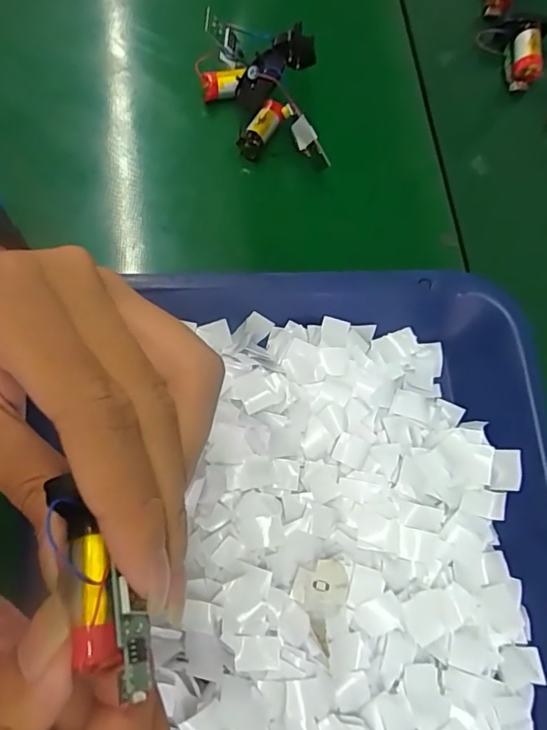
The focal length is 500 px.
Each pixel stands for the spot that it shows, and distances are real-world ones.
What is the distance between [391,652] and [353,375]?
13.2cm

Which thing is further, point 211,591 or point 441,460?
point 441,460

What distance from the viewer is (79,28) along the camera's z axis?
331 mm

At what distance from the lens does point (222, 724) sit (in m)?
0.205

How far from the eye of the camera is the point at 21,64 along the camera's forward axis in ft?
1.073

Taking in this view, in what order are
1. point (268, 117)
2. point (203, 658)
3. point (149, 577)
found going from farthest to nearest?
point (268, 117)
point (203, 658)
point (149, 577)

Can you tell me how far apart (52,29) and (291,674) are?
16.47 inches

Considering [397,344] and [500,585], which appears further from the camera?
[397,344]

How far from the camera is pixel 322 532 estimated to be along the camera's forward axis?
0.808 feet

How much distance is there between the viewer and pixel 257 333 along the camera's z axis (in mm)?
275

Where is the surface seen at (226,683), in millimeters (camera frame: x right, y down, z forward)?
(-23, 141, 214)

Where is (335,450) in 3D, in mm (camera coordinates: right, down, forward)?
(28, 44, 258)

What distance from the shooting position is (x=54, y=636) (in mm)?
99

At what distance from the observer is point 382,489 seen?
0.258 meters

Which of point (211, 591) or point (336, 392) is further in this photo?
point (336, 392)

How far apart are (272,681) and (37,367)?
192mm

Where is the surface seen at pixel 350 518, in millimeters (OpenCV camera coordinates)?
(34, 77, 251)

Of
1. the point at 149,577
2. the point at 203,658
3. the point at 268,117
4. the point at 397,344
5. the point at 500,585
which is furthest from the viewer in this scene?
the point at 268,117

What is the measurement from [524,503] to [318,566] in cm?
10.3

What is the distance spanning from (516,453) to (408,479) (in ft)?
0.174

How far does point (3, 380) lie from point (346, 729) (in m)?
0.206

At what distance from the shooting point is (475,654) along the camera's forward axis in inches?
9.59

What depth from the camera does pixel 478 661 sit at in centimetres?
24.2
